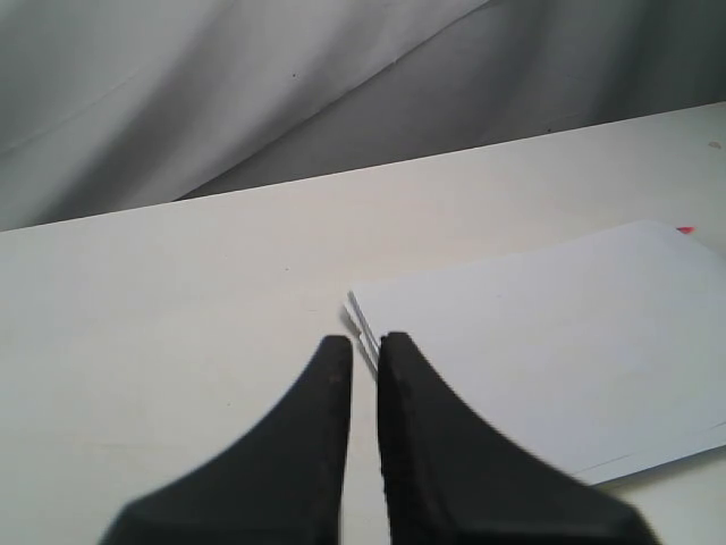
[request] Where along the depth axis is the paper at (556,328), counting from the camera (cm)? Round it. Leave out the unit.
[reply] 42
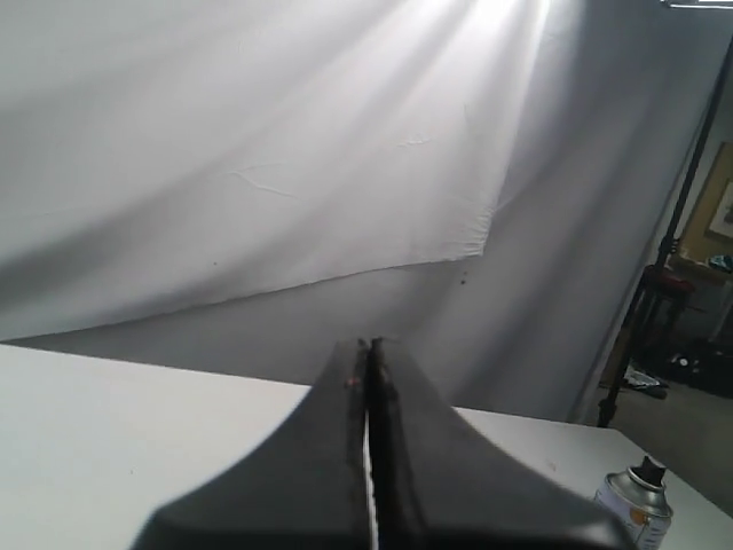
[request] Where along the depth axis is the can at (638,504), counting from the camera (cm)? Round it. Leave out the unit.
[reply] 48
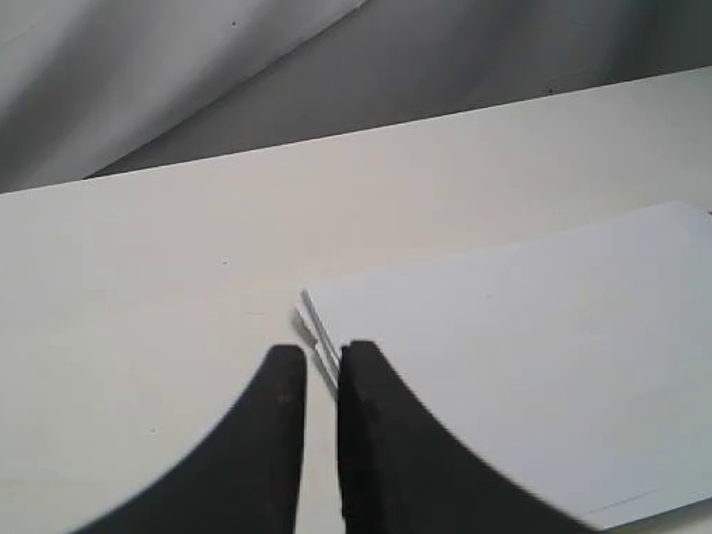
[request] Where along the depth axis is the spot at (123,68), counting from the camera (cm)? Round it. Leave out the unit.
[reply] 85
